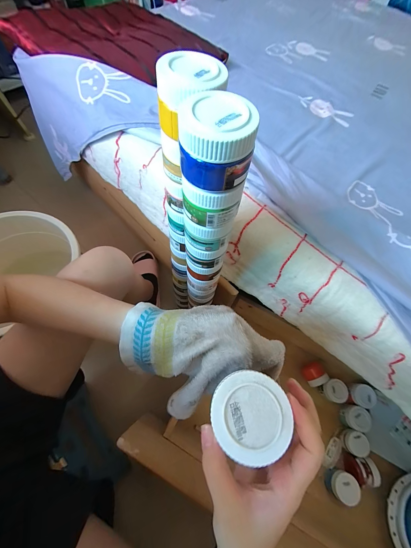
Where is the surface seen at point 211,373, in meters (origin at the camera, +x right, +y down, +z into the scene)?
(0.006, 0.099, 0.222)

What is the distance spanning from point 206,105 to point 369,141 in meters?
0.638

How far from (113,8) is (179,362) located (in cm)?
103.6

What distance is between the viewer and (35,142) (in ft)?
3.509

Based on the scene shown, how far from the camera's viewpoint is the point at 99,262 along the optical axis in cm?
35.8

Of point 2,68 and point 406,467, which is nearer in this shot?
point 406,467

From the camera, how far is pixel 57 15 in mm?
538

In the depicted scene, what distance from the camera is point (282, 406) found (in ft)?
0.562

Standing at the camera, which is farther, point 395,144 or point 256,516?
point 395,144

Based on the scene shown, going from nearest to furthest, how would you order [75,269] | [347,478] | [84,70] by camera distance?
[75,269], [84,70], [347,478]

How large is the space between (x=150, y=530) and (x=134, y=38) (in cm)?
123.8

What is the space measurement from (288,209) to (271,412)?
1.257 ft

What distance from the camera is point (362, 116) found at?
0.630 meters

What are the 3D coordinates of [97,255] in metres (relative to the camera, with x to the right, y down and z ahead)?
(-0.176, -0.030, 0.360)

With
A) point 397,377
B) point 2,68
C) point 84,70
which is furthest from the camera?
point 2,68

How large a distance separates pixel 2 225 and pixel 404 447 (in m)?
1.202

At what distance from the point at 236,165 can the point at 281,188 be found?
331 mm

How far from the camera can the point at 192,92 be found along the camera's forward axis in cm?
17.8

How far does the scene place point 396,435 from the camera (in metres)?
0.607

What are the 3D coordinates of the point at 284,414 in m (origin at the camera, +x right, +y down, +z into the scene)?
(0.060, 0.107, 0.169)

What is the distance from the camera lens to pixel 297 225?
17.21 inches

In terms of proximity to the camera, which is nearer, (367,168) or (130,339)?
(130,339)

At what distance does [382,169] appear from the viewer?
0.533m
